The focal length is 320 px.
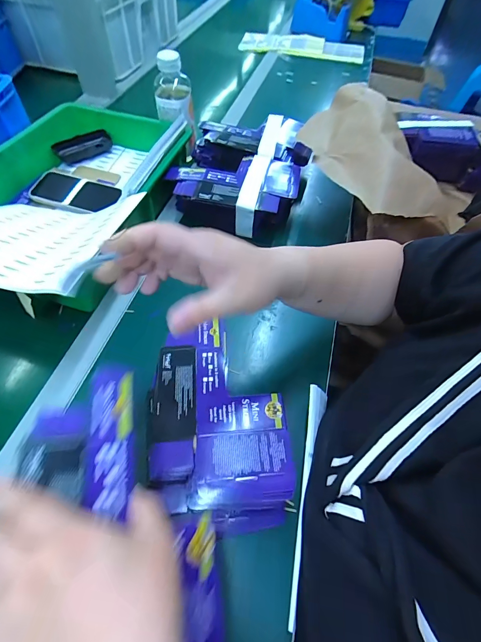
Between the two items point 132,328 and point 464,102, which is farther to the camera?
point 464,102

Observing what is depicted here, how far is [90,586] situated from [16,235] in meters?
0.43

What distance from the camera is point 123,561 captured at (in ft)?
0.60

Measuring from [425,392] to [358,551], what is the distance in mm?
122

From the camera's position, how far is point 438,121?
1.938 ft

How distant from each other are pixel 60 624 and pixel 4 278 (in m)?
0.33

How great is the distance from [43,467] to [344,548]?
21.1 centimetres

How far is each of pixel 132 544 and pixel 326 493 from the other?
0.15m

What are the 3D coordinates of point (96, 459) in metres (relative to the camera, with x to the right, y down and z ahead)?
(-0.108, 0.103, 0.240)

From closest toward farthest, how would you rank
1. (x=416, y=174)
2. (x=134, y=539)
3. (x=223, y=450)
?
(x=134, y=539), (x=223, y=450), (x=416, y=174)

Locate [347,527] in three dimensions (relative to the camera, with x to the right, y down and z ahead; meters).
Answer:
(0.074, 0.143, 0.222)

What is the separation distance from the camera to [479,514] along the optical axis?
0.590 feet

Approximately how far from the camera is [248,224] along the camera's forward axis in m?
0.52

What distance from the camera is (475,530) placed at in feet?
0.58

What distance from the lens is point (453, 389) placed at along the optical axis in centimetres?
23.1

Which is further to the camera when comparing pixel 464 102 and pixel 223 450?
pixel 464 102

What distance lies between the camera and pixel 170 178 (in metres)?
0.54

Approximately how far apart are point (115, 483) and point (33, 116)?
1.36m

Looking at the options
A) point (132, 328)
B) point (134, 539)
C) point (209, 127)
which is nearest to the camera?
point (134, 539)

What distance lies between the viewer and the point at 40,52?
0.87 meters

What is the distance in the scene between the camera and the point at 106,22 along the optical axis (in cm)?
80.6

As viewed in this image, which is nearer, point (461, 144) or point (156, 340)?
point (156, 340)

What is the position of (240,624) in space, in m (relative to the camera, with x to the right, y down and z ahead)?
(0.000, 0.257, 0.271)
